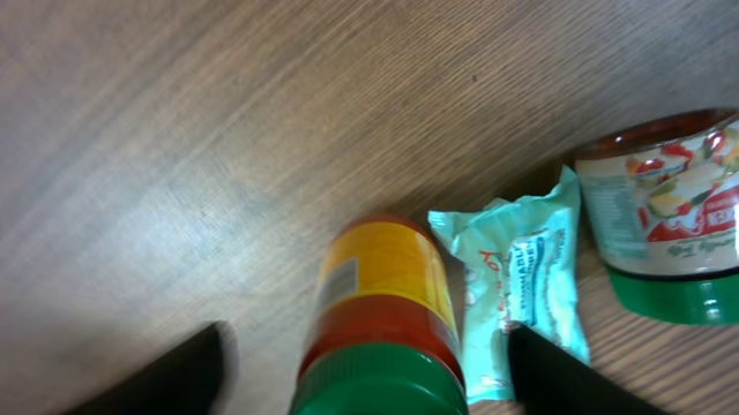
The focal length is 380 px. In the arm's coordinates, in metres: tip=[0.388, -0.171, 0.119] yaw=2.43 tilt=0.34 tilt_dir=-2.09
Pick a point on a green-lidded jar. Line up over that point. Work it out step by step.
Green-lidded jar: pixel (375, 378)
Spot straight below the gripper: (367, 340)
Gap right in the picture ≈ 0.003 m
Gap up in the picture ≈ -0.005 m
Picture right, in the arm's axes = (cos(yaw), sin(yaw)) = (cos(2.43), sin(2.43)) = (-0.757, 0.653)
Picture up, in the arm's axes = (-sin(yaw), cos(yaw)) = (-0.653, -0.757)
Move = gap right * picture right + gap up * picture up = 0.003 * (-0.757, 0.653) + (-0.005) * (-0.653, -0.757) = (0.001, 0.006) m
Goal = tip + move = (0.388, -0.171) + (0.001, 0.006) = (0.389, -0.165) m
Length of the move = sqrt(0.001^2 + 0.006^2) = 0.006 m
Lined up before moving (within 0.02 m)? 0.006 < 0.02, so yes
